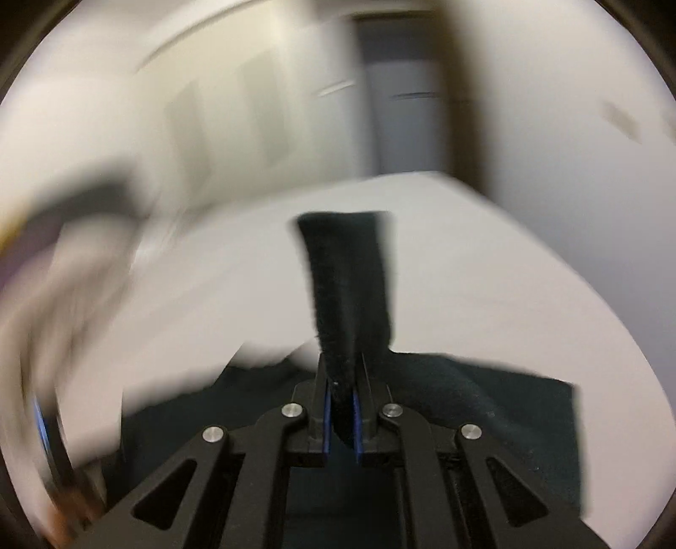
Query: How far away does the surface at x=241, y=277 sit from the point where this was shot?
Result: approx. 0.60 m
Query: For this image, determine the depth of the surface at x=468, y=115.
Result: approx. 1.38 m
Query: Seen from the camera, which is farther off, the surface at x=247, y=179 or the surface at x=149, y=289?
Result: the surface at x=247, y=179
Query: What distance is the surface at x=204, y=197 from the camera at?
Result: approx. 1.86 m
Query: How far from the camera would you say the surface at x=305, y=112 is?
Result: approx. 1.59 m
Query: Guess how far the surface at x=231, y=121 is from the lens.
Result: approx. 1.54 m
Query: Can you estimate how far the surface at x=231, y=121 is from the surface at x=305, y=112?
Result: approx. 0.56 m
